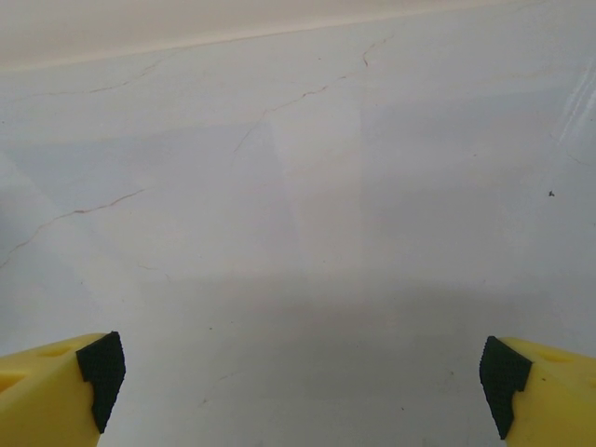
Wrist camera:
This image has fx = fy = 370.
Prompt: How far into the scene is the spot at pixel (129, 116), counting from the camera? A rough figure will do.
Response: 32cm.

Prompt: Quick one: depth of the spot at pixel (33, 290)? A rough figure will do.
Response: 21cm.

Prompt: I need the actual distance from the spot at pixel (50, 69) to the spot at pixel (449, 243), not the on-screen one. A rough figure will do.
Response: 47cm.

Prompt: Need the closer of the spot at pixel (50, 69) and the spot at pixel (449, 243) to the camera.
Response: The spot at pixel (449, 243).

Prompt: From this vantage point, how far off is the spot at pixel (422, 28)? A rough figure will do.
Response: 34cm.

